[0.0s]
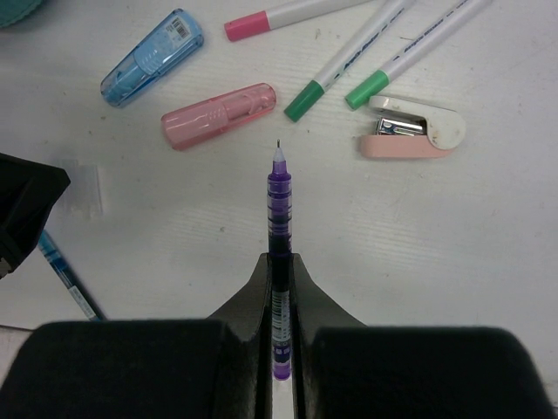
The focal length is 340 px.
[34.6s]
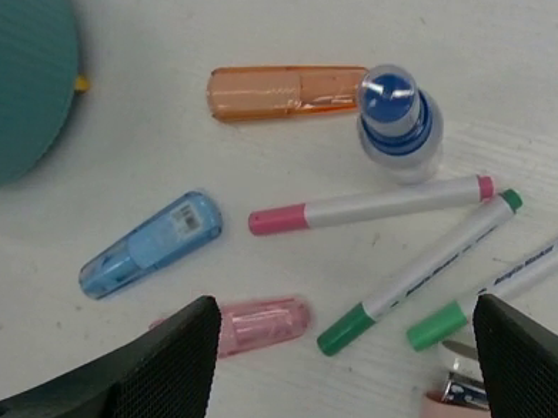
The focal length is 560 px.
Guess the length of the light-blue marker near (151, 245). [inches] 3.4
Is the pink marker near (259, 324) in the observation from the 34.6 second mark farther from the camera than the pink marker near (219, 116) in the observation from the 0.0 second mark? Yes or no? Yes.
